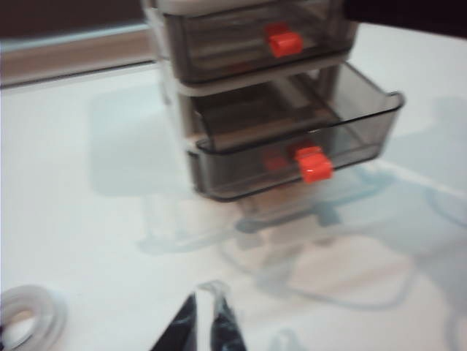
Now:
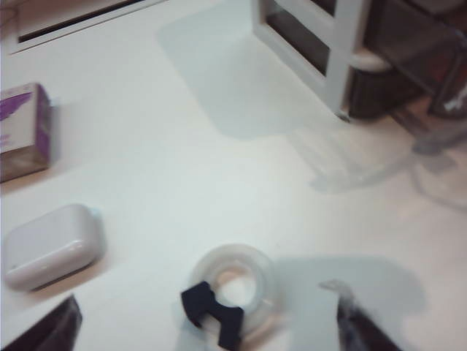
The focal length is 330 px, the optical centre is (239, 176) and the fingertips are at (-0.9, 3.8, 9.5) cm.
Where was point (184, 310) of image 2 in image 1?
out of view
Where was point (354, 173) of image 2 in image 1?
[179, 238]
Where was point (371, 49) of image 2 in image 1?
[198, 136]
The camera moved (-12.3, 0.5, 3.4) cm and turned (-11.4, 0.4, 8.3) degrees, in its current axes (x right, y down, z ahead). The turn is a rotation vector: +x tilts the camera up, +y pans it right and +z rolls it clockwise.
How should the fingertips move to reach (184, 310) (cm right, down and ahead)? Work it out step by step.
In image 1: out of view, so can't triangulate
Depth by eye ≈ 17.3 cm
Right of the camera = (x - centre x) × depth / focal length = (184 - 239) × 17.3 / 330 = -2.9 cm
Down from the camera = (y - centre y) × depth / focal length = (310 - 176) × 17.3 / 330 = 7.0 cm
Offset = (right, down, depth) - fingertips = (-2.9, 7.0, 17.3) - (-0.9, 3.8, 9.5) = (-2.0, 3.2, 7.8) cm
Would closing now pinch that exact spot? no
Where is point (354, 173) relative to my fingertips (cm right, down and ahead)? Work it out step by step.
In image 1: (179, 238)
Lens distortion: small
Corrected for the turn = (179, 238) rotated by (11.4, -0.4, -8.3) degrees = (183, 180)
Disparity in x = 183 - 354 = -171 px
Pixels from centre = 183 - 239 = -56 px
Depth = (focal length × move right - pixels from centre × move ahead) / disparity = (330 × (-12.3) - (-56) × 3.4) / (-171) = (-4059 - (-190.4)) / (-171) = -3868.6 / (-171) = 22.6 cm
Right of the camera = (x - centre x) × depth / focal length = (354 - 239) × 22.6 / 330 = 7.9 cm
Down from the camera = (y - centre y) × depth / focal length = (173 - 176) × 22.6 / 330 = -0.2 cm
Offset = (right, down, depth) - fingertips = (7.9, -0.2, 22.6) - (-0.9, 3.8, 9.5) = (8.8, -4.0, 13.1) cm
Would closing now pinch that exact spot? no
